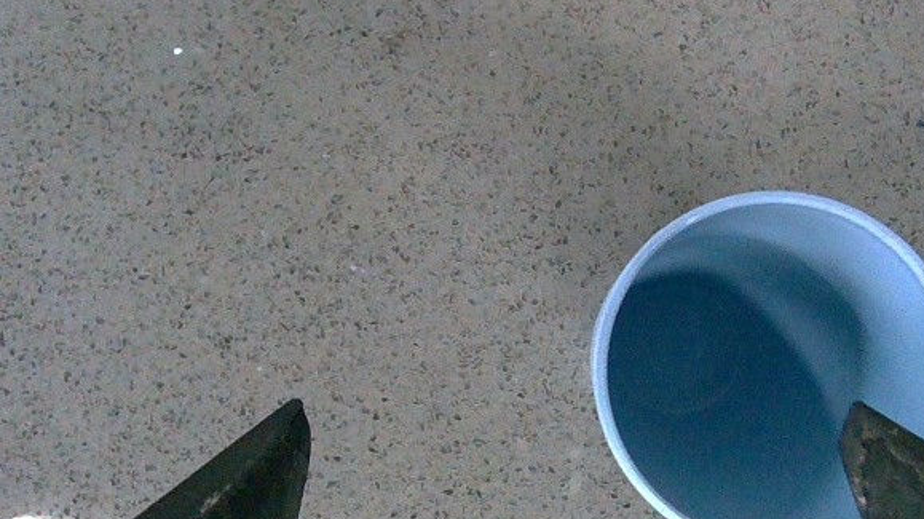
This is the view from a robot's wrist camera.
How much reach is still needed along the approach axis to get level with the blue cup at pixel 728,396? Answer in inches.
4.2 in
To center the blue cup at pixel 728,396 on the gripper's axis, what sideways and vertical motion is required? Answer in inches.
2.9 in to the right, 3.2 in down
